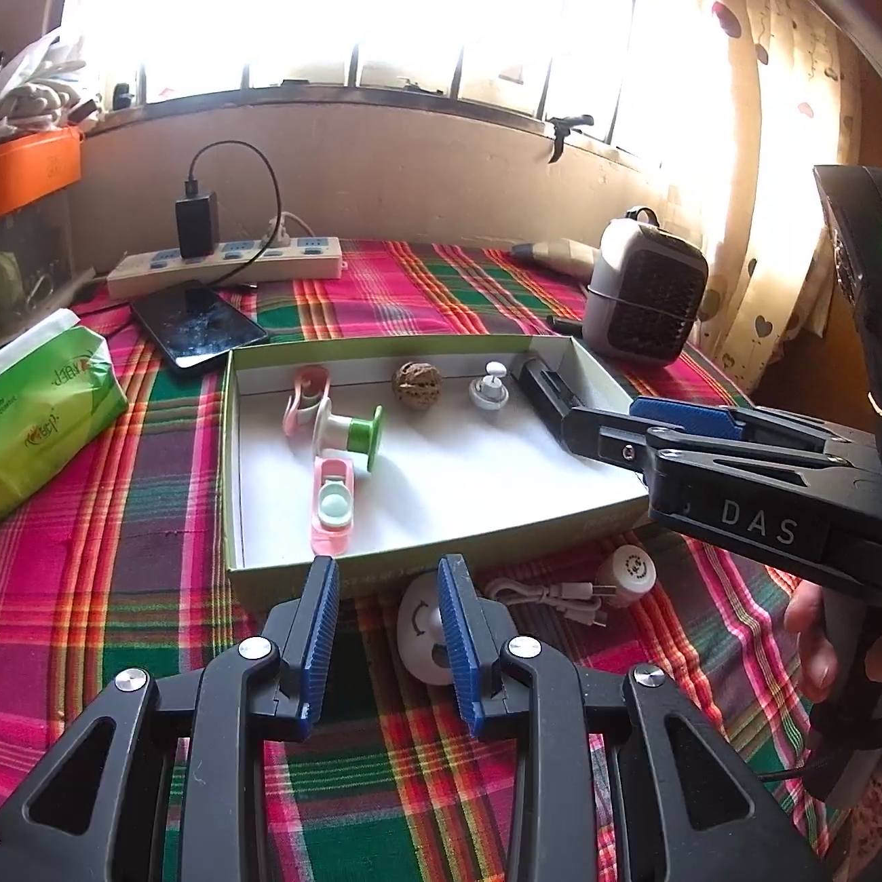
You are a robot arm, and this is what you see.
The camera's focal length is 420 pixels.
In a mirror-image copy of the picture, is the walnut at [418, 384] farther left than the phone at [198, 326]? yes
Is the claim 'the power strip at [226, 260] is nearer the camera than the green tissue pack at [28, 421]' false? yes
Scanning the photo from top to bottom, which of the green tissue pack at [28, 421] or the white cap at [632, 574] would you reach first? the green tissue pack
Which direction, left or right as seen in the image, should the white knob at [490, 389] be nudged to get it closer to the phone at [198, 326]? left
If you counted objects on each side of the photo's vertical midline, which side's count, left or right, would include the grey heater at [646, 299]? right
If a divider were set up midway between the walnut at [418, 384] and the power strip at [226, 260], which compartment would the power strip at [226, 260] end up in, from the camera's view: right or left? left
